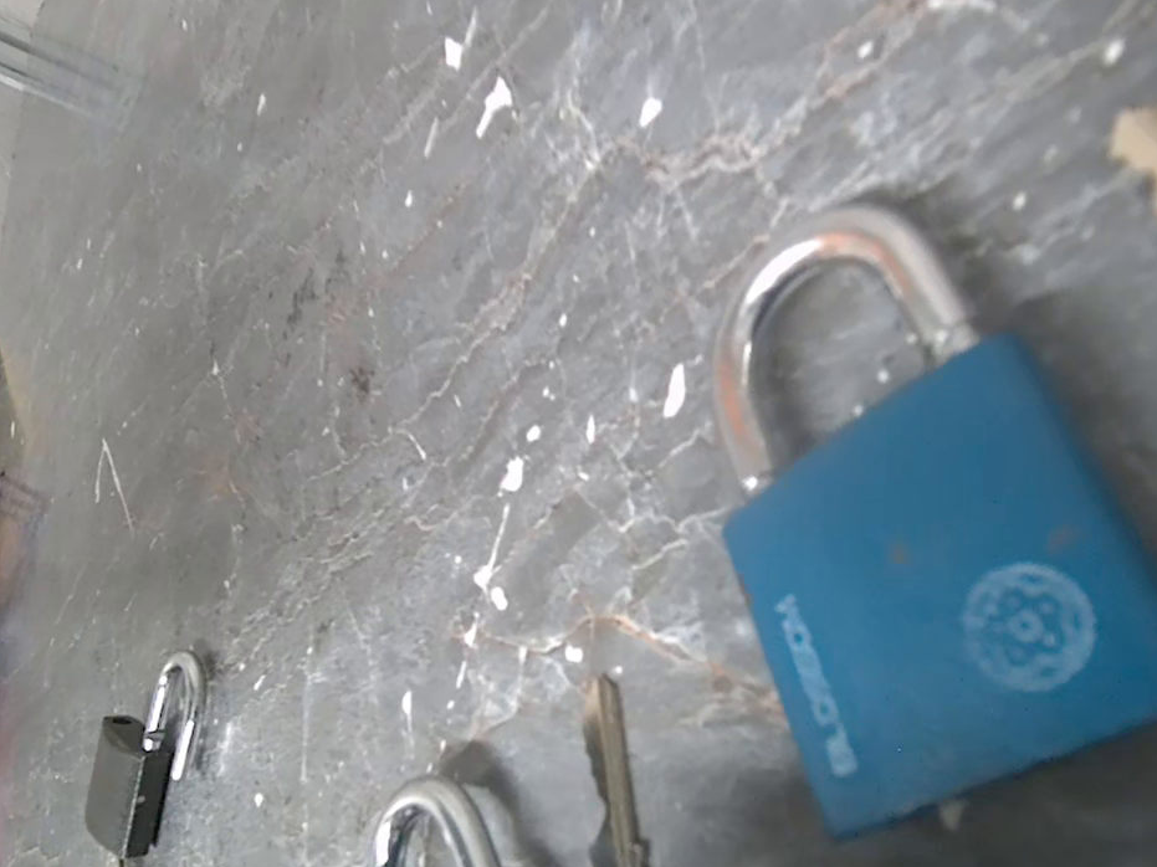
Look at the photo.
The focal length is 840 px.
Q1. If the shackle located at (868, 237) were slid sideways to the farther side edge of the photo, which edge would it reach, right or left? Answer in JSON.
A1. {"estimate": "left"}

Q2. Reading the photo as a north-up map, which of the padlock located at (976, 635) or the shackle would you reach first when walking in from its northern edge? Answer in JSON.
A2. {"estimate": "the shackle"}

